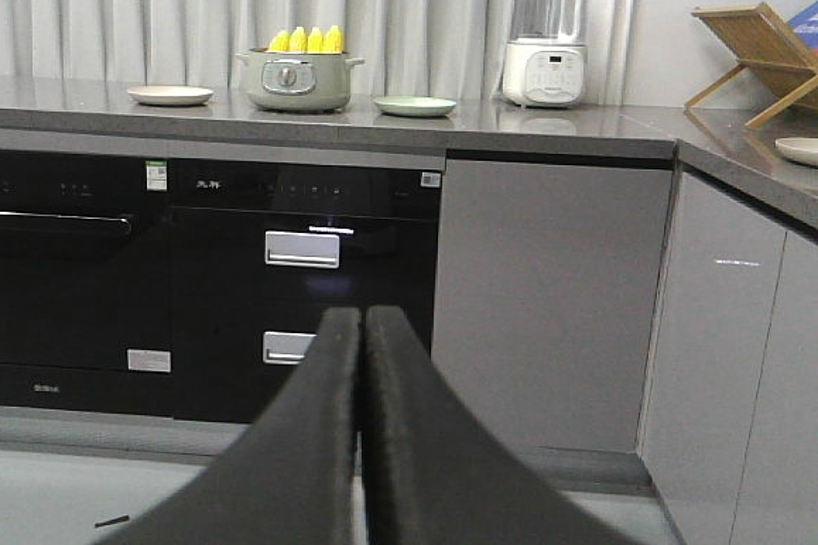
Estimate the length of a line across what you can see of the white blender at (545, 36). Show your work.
True span ≈ 21.8 cm
Endpoints: (507, 36), (585, 36)
Apparent span = 585 − 507 = 78 px
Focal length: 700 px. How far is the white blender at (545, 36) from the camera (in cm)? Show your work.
Depth = focal length × true span ÷ apparent span = 700 × 21.8 ÷ 78 = 195.6 cm
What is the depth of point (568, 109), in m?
1.863
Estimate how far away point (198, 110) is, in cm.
156.3
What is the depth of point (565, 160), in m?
1.436
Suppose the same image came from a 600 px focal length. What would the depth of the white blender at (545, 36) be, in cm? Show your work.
Depth = focal length × true span ÷ apparent span = 600 × 21.8 ÷ 78 = 167.7 cm
